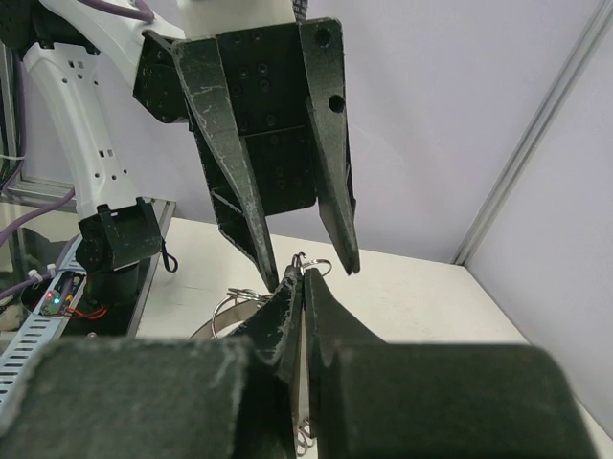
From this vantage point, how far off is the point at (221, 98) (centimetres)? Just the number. 17.1
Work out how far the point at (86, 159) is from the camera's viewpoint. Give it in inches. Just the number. 16.5
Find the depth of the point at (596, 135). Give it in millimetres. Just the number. 690
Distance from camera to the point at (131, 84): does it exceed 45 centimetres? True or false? False
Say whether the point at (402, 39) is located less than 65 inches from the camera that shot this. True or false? True
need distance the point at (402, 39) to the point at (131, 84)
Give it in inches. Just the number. 21.5
